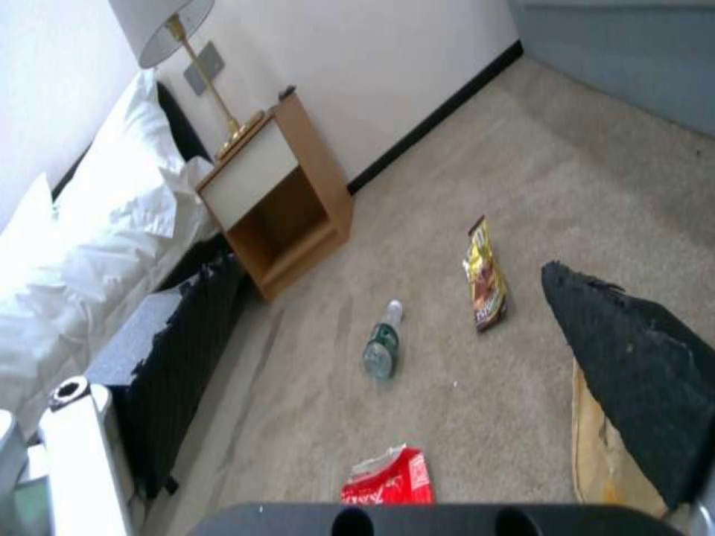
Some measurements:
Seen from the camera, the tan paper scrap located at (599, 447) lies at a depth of 37cm.
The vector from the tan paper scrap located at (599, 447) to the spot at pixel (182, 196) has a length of 122cm.
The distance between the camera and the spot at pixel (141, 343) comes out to 8cm.
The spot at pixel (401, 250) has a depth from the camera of 105cm.
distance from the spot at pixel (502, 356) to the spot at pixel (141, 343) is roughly 58cm
